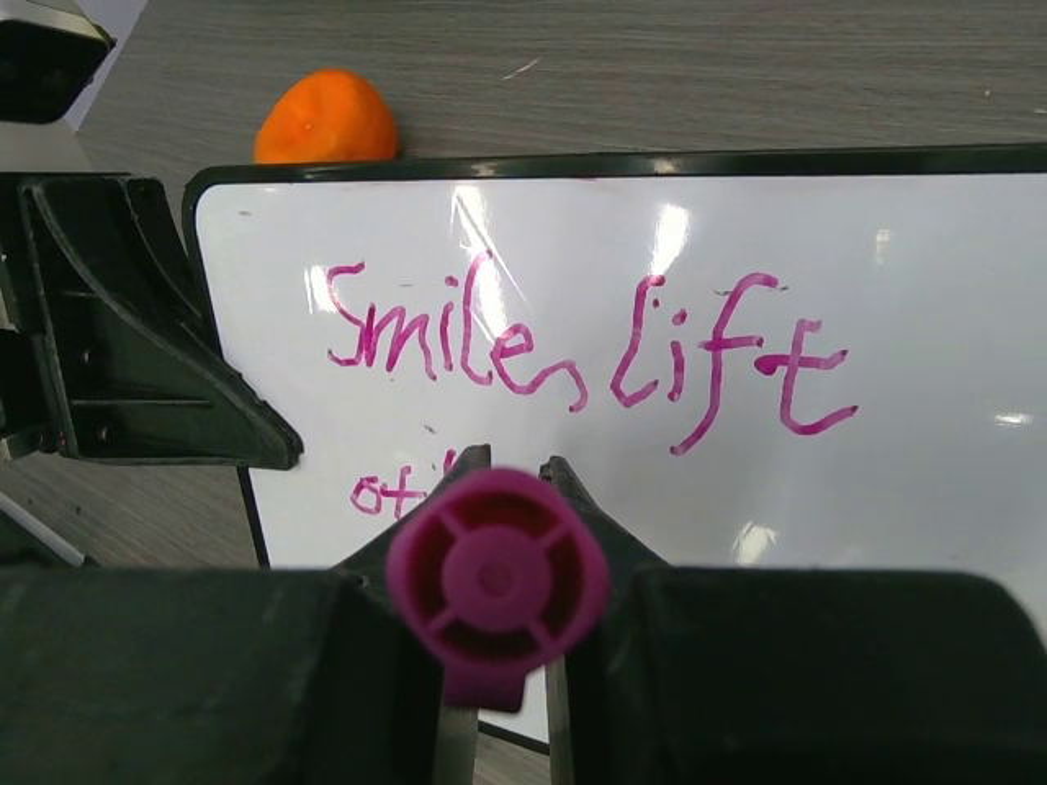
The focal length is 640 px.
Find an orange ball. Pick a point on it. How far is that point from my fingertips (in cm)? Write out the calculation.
Where the fingertips would meet: pixel (513, 469), depth ≈ 14.9 cm
Orange ball: pixel (332, 118), depth ≈ 34.8 cm
Ahead = object depth - fingertip depth = 34.8 - 14.9 = 19.9 cm
Right of the fingertips ≈ -10.3 cm
Down from the fingertips ≈ -16.7 cm
Straight-line distance = √(ahead² + right² + down²) = √(19.9² + (-10.3)² + (-16.7)²) = 27.9 cm
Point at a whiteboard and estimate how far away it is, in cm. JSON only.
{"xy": [782, 368], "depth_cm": 15.5}
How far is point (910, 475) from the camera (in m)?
0.152
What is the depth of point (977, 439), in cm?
14.3
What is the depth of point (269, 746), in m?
0.031
